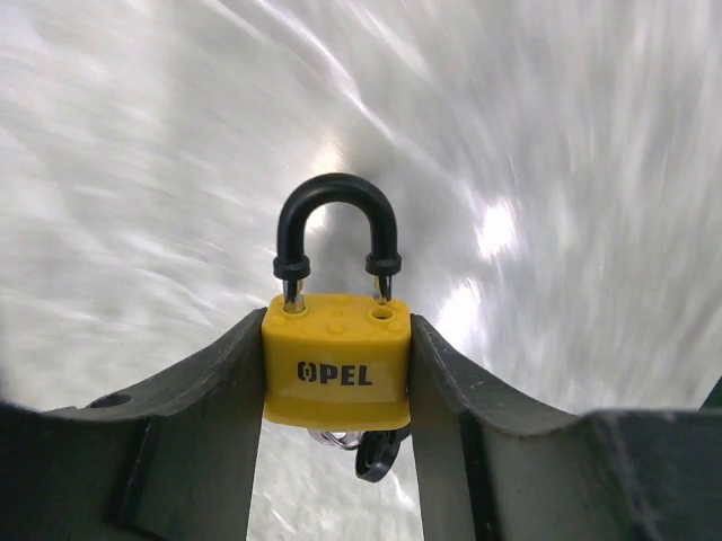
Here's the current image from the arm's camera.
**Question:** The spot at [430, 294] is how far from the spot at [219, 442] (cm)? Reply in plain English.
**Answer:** The Euclidean distance from the spot at [219, 442] to the spot at [430, 294] measures 14.1 centimeters.

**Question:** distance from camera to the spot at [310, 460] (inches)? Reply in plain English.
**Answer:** The range from the camera to the spot at [310, 460] is 9.5 inches.

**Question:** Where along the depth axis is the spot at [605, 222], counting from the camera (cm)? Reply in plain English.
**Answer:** The z-distance from the camera to the spot at [605, 222] is 19.9 centimeters.

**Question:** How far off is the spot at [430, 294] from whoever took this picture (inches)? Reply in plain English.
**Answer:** In this image, the depth of the spot at [430, 294] is roughly 8.4 inches.

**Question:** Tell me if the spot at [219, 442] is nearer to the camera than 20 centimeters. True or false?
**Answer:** True.

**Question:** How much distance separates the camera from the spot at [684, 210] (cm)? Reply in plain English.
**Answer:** In this image, the depth of the spot at [684, 210] is roughly 19.6 centimeters.

